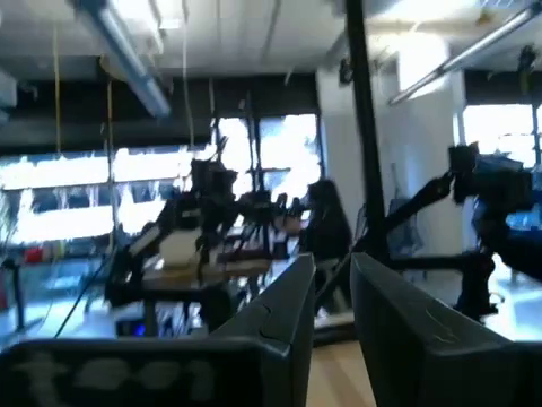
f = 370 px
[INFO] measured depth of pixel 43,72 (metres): 4.07
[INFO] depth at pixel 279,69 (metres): 4.21
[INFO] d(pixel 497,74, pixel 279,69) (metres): 2.59
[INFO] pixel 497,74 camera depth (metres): 4.12
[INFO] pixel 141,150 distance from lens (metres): 4.26
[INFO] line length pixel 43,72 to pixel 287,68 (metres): 2.60
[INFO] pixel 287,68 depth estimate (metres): 4.19
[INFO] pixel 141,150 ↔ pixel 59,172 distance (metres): 0.92
